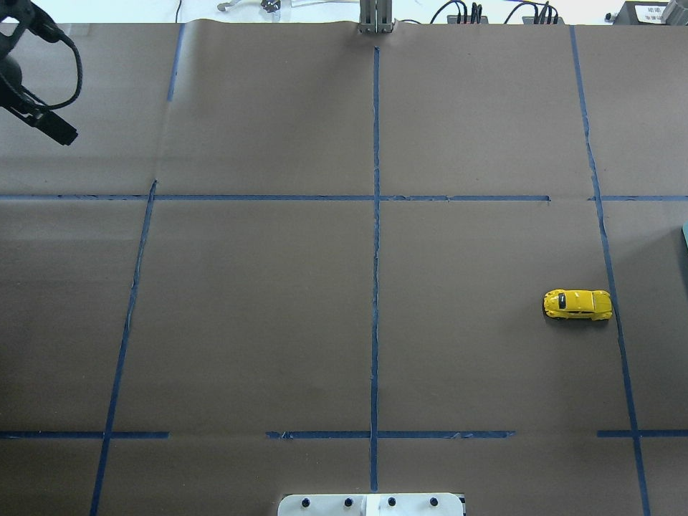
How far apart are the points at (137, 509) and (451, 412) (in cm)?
47.3
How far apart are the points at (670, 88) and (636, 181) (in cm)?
22.9
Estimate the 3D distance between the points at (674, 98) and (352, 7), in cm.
73.0
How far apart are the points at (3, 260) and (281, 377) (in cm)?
52.4
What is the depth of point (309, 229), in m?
0.873
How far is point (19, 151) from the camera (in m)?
0.929
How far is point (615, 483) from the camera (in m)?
0.735
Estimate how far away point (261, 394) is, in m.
0.775
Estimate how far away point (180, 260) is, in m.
0.854
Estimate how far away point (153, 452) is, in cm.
74.2
